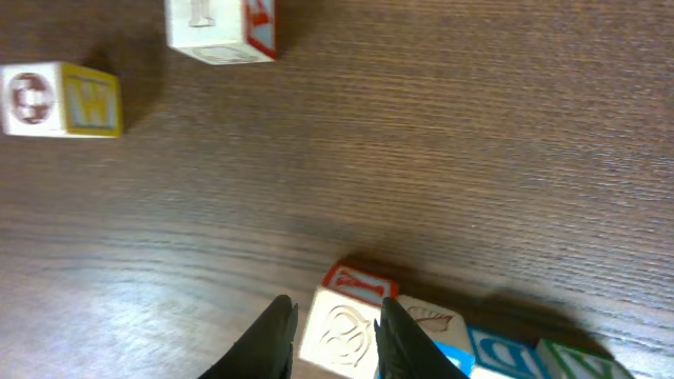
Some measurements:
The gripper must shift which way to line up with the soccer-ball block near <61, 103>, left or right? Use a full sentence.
Aligning the TCP with the soccer-ball block near <61, 103> requires a shift to the left.

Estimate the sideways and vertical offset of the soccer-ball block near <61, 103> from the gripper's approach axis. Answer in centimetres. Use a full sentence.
To center the soccer-ball block near <61, 103> on the tool axis, the gripper moves 11.4 centimetres to the left and 4.5 centimetres up.

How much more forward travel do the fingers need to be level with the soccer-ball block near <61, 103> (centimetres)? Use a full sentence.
For the fingertips to be even with the soccer-ball block near <61, 103>, the arm must advance 7.1 centimetres.

